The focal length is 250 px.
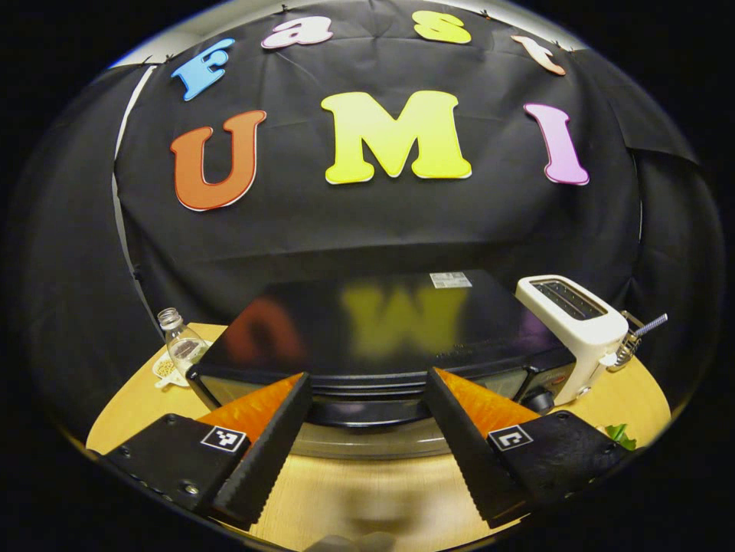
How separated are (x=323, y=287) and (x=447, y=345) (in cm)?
17.5

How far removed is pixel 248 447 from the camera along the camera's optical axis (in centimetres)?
6.1

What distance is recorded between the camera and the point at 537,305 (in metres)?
0.265

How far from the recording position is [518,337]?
16.1cm

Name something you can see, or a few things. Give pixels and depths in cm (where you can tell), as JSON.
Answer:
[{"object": "wire basket", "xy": [632, 340]}, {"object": "black electric oven", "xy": [374, 330], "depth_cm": 19.8}, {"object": "white toaster", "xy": [573, 323], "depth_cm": 20.6}, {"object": "small dish", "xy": [164, 369]}, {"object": "food", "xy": [618, 435]}, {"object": "glass bottle", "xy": [182, 345]}]

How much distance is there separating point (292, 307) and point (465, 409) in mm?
206

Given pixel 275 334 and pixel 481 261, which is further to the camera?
pixel 481 261

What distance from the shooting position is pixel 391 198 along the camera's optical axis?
0.513 m

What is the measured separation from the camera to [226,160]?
47.5 centimetres

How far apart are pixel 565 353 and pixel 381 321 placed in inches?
6.30

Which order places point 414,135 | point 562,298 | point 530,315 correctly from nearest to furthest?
point 530,315 → point 562,298 → point 414,135

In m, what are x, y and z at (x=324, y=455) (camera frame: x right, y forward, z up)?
(-0.048, 0.193, -0.219)

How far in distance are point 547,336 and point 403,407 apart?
132 millimetres

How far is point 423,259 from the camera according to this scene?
1.771ft

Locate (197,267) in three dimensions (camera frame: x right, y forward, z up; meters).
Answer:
(-0.465, 0.550, 0.028)

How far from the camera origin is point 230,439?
0.192ft

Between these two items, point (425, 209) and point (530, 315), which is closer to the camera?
point (530, 315)

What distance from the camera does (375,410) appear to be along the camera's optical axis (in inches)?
5.18
